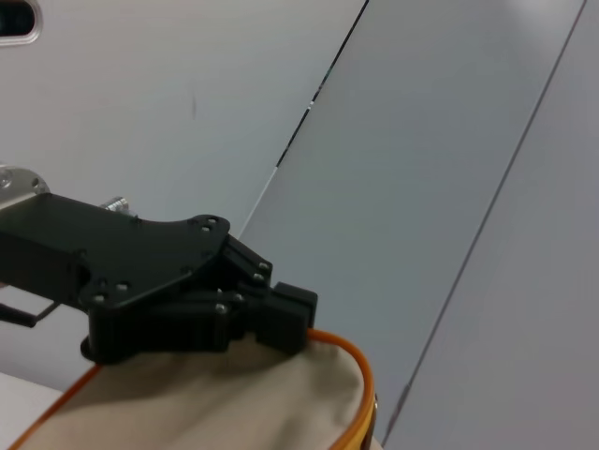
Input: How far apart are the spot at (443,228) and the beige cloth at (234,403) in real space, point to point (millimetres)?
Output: It's about 494 millimetres.
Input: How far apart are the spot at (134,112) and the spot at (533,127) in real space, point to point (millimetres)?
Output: It's about 519 millimetres.
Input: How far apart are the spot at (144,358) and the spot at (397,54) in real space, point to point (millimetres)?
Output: It's about 742 millimetres.
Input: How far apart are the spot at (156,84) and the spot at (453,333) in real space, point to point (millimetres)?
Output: It's about 524 millimetres.
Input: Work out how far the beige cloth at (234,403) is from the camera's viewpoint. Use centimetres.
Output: Maybe 19.9 centimetres.
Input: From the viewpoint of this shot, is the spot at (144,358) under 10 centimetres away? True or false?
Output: false
